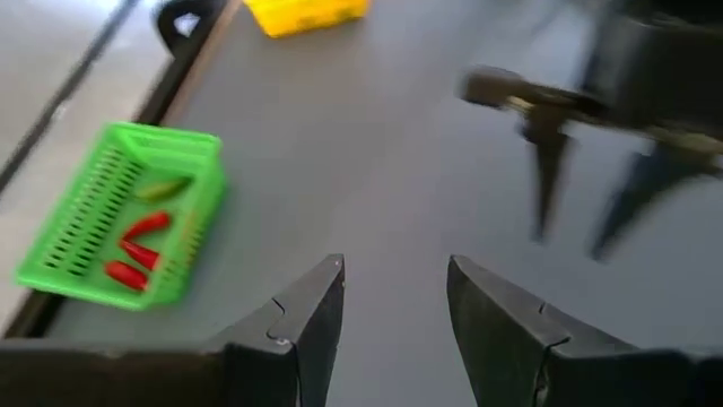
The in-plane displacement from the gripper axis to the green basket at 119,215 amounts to 0.250 m to the left and 0.073 m down.
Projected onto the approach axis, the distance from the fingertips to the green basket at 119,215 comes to 0.232 m.
